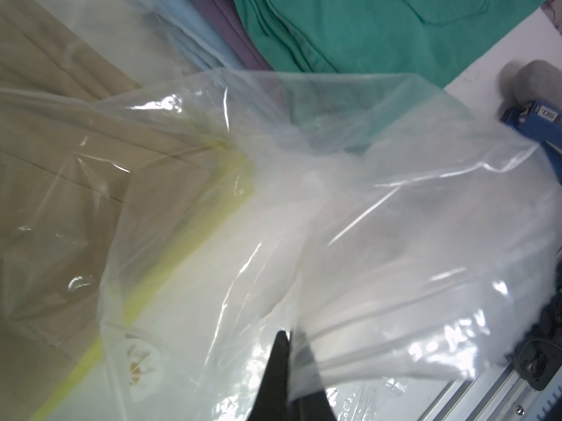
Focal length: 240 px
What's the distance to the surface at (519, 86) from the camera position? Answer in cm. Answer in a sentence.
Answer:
From the lens, the surface at (519, 86) is about 28.1 centimeters away.
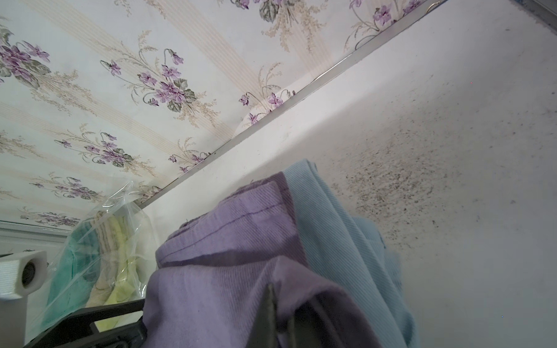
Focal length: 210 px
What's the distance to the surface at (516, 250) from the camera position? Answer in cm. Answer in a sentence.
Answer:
From the lens, the surface at (516, 250) is about 13.9 centimeters away.
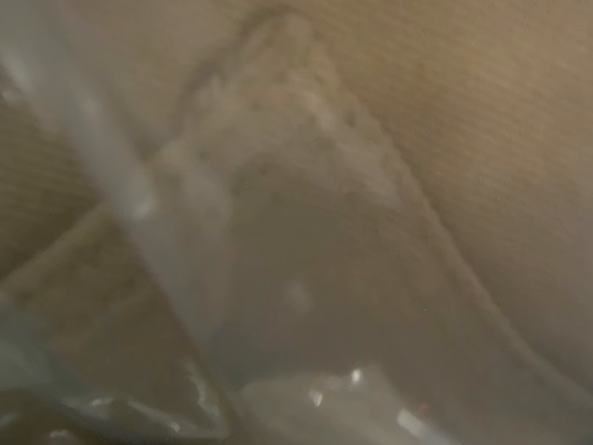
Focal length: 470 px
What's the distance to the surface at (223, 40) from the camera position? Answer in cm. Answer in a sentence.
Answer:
From the lens, the surface at (223, 40) is about 6.4 centimeters away.
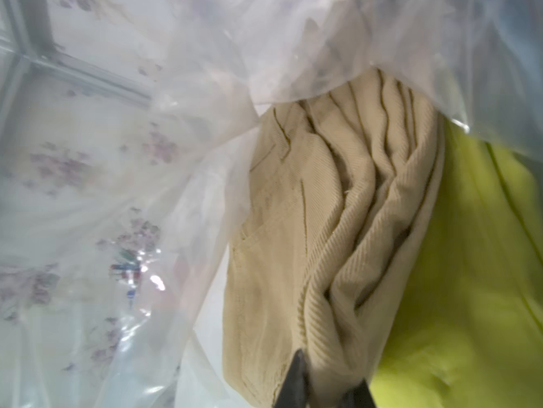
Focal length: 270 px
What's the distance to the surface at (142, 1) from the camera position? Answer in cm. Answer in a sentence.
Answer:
From the lens, the surface at (142, 1) is about 54.4 centimeters away.
